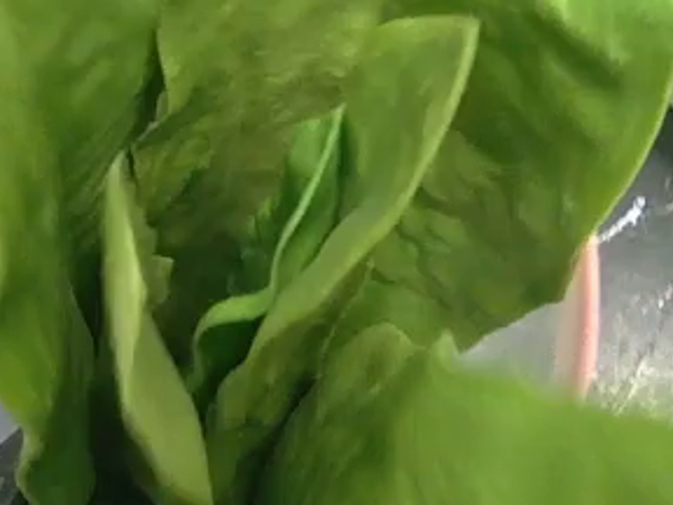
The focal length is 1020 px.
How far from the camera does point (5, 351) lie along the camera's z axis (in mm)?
93

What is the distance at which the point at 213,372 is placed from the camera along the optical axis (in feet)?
0.37

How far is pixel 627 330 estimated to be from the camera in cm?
37.8

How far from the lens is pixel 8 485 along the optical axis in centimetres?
11.2

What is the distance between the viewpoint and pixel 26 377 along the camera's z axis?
94 mm

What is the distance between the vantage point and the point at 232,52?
0.11 m

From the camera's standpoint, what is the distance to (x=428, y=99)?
4.17 inches
